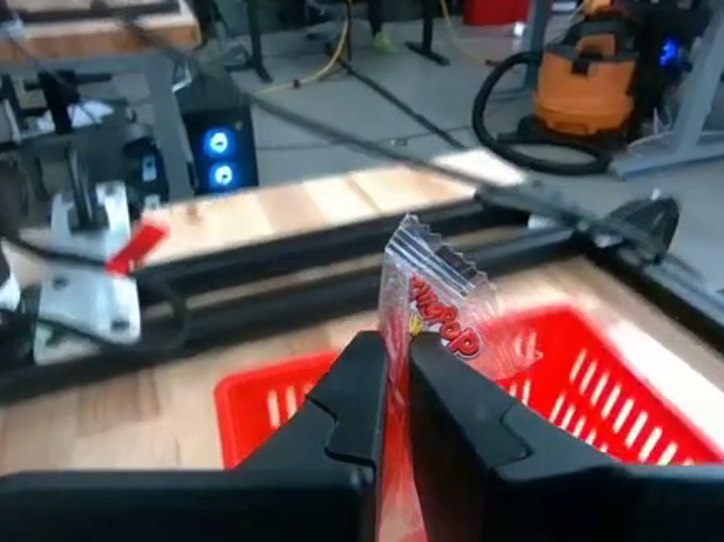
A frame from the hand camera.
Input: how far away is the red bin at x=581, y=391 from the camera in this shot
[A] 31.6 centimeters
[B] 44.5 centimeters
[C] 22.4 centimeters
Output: [C] 22.4 centimeters
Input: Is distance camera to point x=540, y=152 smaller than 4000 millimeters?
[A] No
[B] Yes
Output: [B] Yes
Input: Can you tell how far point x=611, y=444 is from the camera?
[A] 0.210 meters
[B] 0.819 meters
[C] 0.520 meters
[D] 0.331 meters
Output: [A] 0.210 meters
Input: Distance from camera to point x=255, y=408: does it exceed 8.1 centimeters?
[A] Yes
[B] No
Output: [A] Yes
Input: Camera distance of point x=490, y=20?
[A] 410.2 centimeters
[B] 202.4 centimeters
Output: [A] 410.2 centimeters
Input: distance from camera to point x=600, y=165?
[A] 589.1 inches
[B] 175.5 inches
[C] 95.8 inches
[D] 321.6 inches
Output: [C] 95.8 inches
